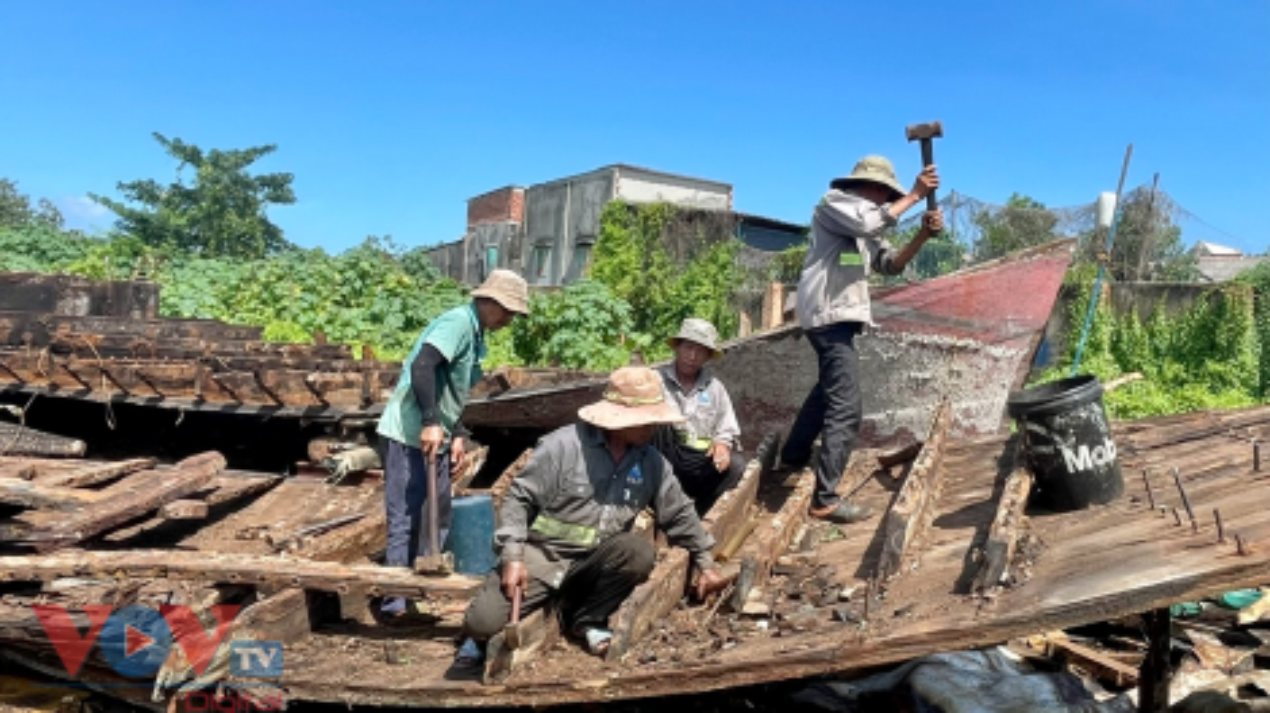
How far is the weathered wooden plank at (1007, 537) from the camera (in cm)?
301.1
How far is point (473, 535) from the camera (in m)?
4.50
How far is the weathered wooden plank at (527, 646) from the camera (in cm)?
315.1
